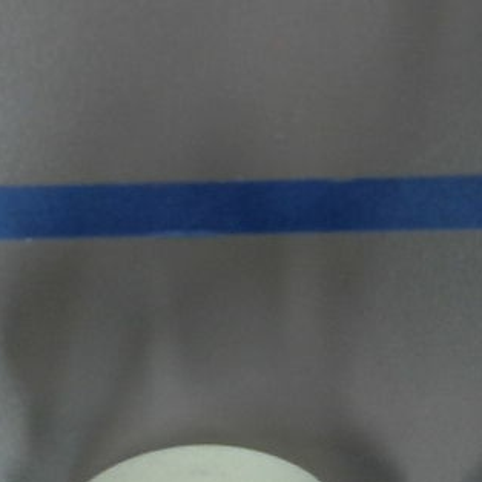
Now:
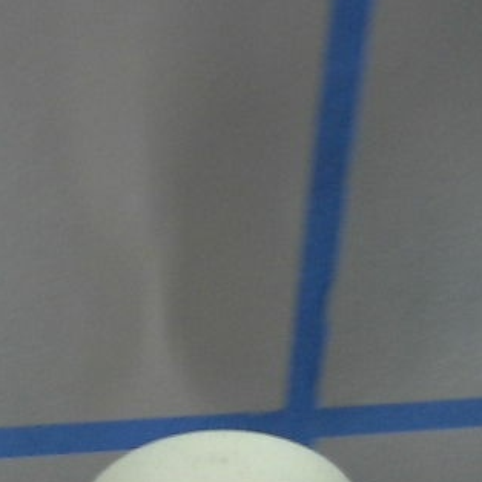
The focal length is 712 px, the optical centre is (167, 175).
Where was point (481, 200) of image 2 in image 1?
out of view
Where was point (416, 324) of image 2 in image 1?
out of view
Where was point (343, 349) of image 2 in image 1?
out of view
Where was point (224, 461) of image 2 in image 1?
moved
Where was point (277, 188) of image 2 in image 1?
out of view
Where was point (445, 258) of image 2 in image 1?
out of view
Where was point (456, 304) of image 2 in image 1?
out of view
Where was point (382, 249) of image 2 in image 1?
out of view
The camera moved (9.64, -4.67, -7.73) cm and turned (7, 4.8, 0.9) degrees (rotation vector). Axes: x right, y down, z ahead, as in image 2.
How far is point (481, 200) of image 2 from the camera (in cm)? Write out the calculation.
Match in image 1: out of view, so can't triangulate
Depth ≈ 20.4 cm
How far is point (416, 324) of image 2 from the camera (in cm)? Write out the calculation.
Match in image 1: out of view, so can't triangulate
Depth ≈ 21.5 cm
